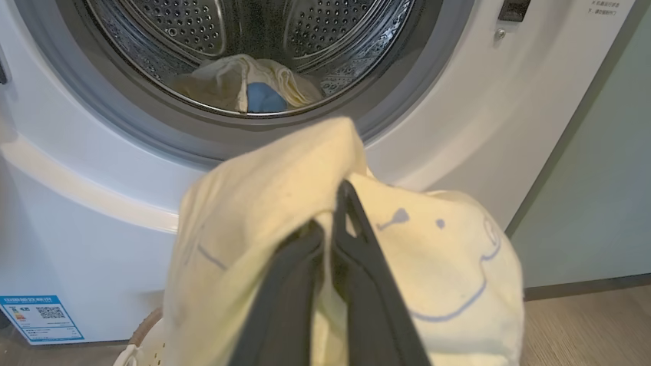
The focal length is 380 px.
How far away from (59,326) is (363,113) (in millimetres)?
463

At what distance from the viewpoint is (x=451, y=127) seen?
0.355 m

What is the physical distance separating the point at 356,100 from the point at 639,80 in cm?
26.6

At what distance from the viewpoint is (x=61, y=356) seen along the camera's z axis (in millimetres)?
533

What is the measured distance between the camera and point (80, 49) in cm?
26.5

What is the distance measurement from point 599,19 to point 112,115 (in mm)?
405

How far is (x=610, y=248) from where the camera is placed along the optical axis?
0.540 m

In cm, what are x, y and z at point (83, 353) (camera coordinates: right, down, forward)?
(-33.4, 23.5, 53.9)

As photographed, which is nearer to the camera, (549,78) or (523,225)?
(549,78)

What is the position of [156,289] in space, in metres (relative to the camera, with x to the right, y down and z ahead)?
(-0.195, 0.123, 0.450)

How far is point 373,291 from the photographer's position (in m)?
0.070

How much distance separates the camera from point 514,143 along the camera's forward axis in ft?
1.185

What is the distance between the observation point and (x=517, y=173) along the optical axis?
39.3 centimetres

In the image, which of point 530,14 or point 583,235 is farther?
point 583,235

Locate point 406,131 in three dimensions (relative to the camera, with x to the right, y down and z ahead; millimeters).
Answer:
(79, -49, 357)

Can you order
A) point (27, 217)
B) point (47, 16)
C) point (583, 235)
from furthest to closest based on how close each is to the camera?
1. point (583, 235)
2. point (27, 217)
3. point (47, 16)

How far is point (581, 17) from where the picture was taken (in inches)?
10.78

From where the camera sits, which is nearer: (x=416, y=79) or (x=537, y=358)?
(x=416, y=79)

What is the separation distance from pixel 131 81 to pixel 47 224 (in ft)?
0.527

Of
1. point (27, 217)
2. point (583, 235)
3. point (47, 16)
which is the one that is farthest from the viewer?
point (583, 235)

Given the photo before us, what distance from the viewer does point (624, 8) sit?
0.899ft

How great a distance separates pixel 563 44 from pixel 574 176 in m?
0.181

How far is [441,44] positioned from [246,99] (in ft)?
0.719
